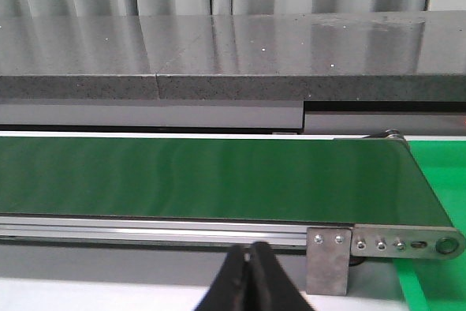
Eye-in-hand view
[request] How much should the hand move up or down, in its own frame, to line up with the green tray at (452, 295)?
[reply] A correction of 0.140 m down.
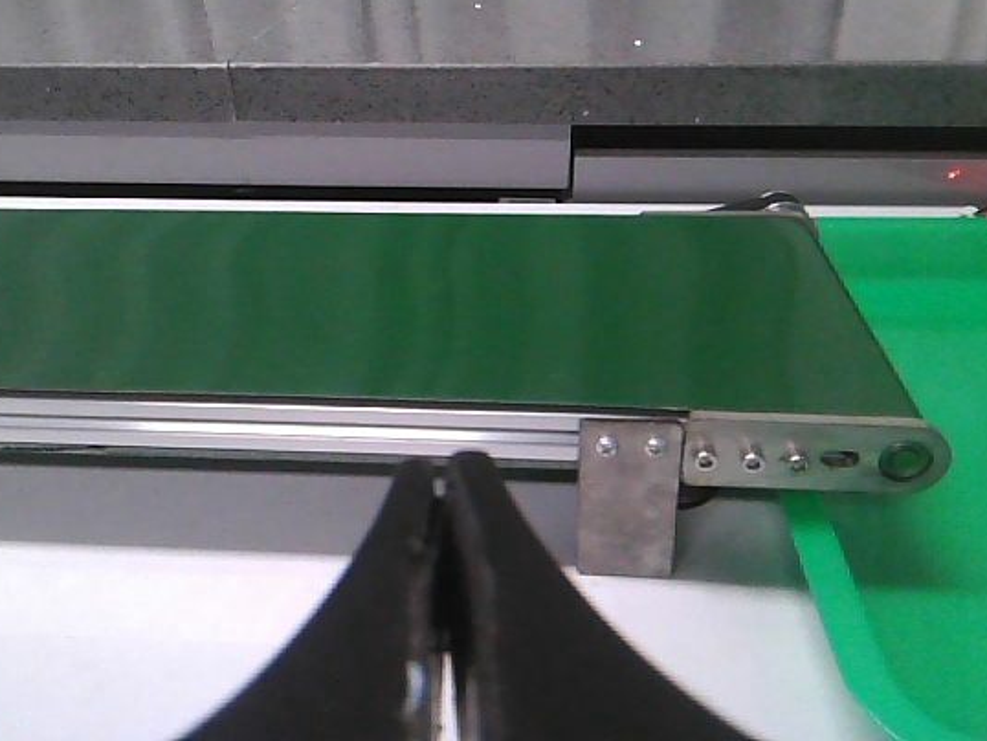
[request] How much should the hand move up or down, in its own frame, to line up with the green tray at (916, 576)?
[reply] A correction of 0.140 m down.
